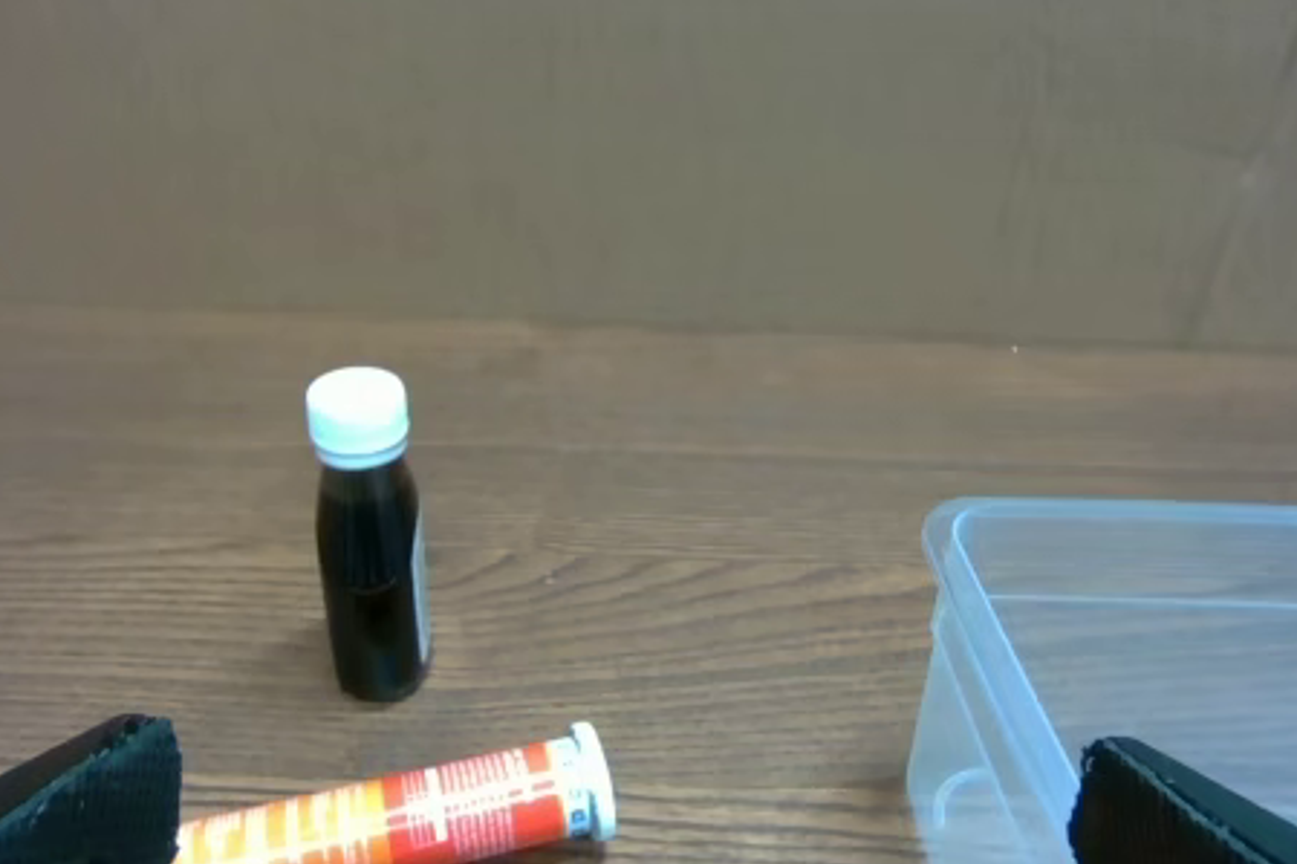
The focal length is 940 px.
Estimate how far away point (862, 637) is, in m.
0.367
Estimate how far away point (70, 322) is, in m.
0.590
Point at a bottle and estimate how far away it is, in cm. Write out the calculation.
Location: (368, 524)
Edges: (320, 538), (420, 529)
Size in pixels = sqrt((420 - 320)**2 + (538 - 529)**2) = 100 px
Real size ~ 3.1 cm
Distance from the camera = focal length * real size / size in pixels = 940 * 3.1 / 100 = 29.1 cm
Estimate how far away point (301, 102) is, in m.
0.551
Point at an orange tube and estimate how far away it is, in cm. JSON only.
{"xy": [284, 853], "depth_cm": 24.6}
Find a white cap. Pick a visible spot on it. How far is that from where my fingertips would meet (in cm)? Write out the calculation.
Where the fingertips would meet: pixel (617, 772), depth ~ 9.5 cm
White cap: pixel (353, 394), depth ~ 28.5 cm
Forward = object depth - fingertip depth = 28.5 - 9.5 = 19.0 cm
Right of the fingertips ~ -8.2 cm
Down from the fingertips ~ -4.8 cm
Total distance = sqrt(forward**2 + right**2 + down**2) = sqrt(19.0**2 + (-8.2)**2 + (-4.8)**2) = 21.2 cm
